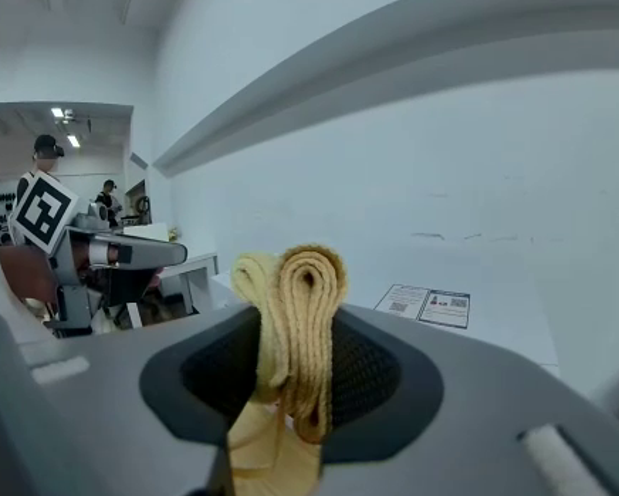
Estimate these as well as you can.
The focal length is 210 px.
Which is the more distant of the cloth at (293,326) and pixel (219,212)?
pixel (219,212)
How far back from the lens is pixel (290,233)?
82.0 cm
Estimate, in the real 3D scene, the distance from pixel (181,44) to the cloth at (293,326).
178.5 cm
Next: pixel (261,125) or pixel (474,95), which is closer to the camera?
pixel (474,95)
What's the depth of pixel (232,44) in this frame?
55.8 cm
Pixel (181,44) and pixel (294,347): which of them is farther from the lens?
pixel (181,44)
